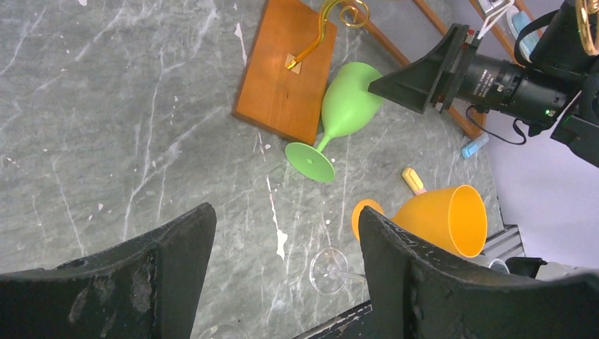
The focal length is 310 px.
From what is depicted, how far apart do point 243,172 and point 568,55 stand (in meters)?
0.37

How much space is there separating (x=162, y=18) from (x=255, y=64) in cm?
12.1

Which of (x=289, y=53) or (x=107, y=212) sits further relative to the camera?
(x=289, y=53)

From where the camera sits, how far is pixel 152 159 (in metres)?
0.34

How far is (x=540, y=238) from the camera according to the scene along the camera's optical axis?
72.0cm

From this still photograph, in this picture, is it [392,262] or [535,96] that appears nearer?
[392,262]

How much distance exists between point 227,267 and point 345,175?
8.88 inches

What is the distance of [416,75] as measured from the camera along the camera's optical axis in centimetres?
36.2

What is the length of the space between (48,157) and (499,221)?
843 mm

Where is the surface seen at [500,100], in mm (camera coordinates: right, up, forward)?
(233, 82, 349)

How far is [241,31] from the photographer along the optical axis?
0.42 m

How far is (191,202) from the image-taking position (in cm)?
35.1

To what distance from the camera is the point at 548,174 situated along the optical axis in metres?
0.68

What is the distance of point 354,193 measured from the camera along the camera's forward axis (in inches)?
19.12

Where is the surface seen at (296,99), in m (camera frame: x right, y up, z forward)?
(-0.003, 0.100, 0.426)

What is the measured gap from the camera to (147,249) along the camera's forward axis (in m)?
0.09

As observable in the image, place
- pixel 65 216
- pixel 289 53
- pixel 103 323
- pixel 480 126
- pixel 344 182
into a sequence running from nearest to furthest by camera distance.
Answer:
pixel 103 323 < pixel 65 216 < pixel 289 53 < pixel 344 182 < pixel 480 126
